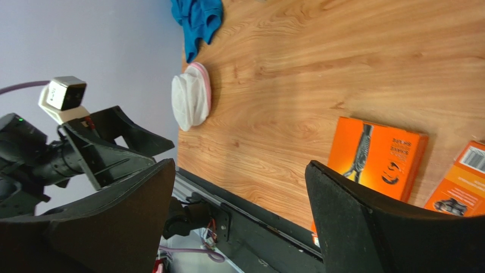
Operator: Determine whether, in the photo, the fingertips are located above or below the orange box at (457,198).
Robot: above
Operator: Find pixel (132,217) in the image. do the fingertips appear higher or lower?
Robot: higher
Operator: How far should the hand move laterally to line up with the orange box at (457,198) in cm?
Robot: right: 20.9 centimeters
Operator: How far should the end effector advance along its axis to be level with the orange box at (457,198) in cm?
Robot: 2.0 centimeters
